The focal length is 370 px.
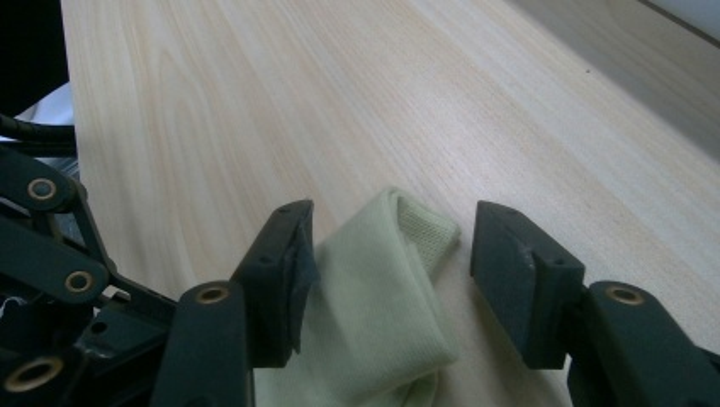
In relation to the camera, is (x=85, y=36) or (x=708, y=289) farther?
(x=85, y=36)

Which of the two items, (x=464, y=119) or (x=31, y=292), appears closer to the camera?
(x=31, y=292)

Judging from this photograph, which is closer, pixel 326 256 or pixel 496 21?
pixel 326 256

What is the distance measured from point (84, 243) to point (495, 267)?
0.10 metres

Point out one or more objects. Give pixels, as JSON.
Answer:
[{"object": "cloth", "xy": [382, 297]}]

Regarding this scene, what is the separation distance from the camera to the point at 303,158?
15.9cm

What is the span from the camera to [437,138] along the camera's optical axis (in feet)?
0.47

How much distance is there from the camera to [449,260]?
0.12 meters

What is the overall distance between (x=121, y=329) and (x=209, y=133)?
0.383ft

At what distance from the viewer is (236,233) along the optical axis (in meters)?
0.15

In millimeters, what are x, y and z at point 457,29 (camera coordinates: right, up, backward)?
(44, 77, -161)

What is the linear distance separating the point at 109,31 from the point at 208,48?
94 mm

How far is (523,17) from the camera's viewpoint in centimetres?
15.3

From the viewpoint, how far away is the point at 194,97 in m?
0.20

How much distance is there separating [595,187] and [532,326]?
2.79 inches

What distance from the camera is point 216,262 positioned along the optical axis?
152 mm

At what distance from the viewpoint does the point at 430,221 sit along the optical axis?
10.7cm

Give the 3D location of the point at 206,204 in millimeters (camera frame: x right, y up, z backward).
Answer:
(-68, 0, -165)
